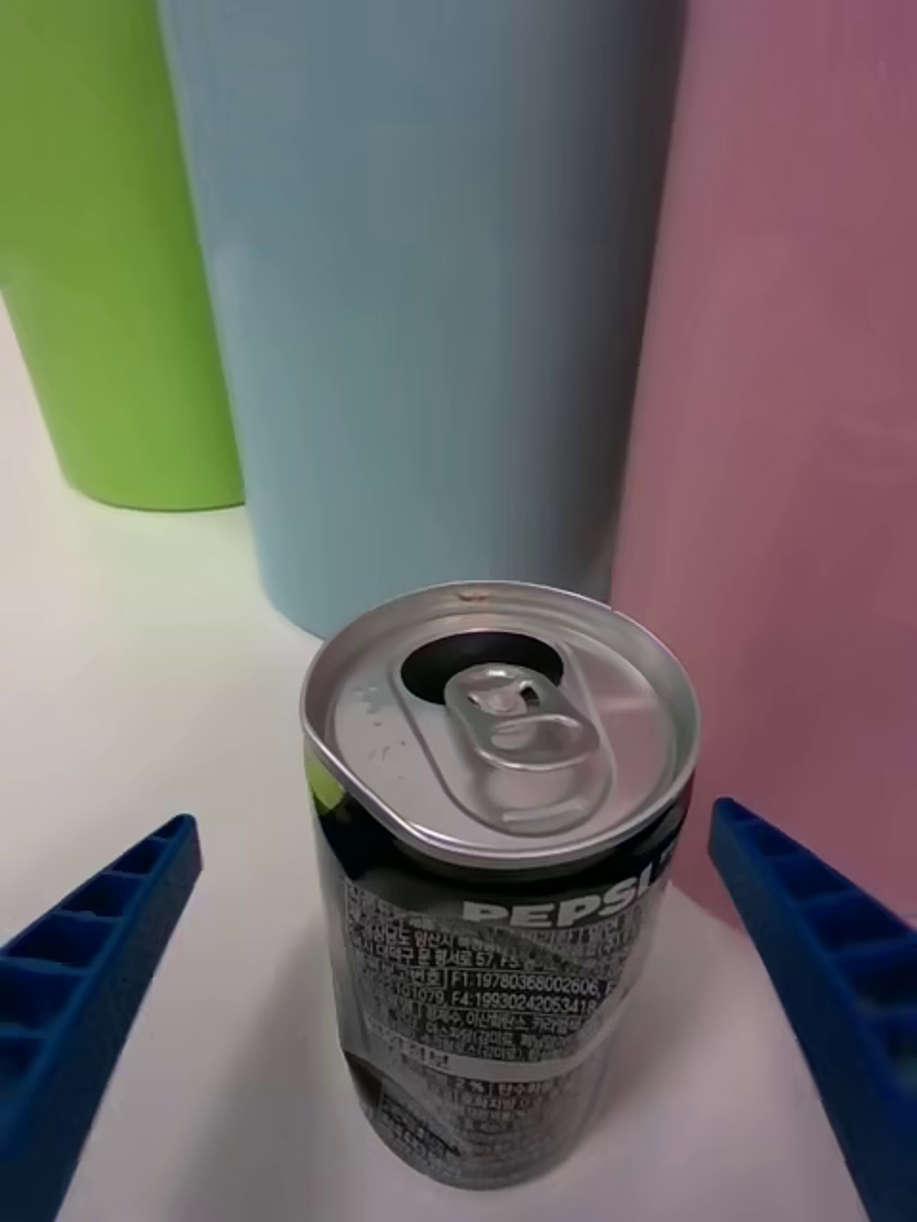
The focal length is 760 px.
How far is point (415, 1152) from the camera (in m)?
0.137
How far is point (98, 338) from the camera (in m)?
0.304
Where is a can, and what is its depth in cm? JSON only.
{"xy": [497, 825], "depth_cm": 8.4}
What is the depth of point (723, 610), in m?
0.151
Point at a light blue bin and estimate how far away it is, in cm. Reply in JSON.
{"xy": [428, 291], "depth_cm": 18.9}
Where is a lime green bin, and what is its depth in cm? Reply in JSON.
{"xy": [100, 256], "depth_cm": 28.3}
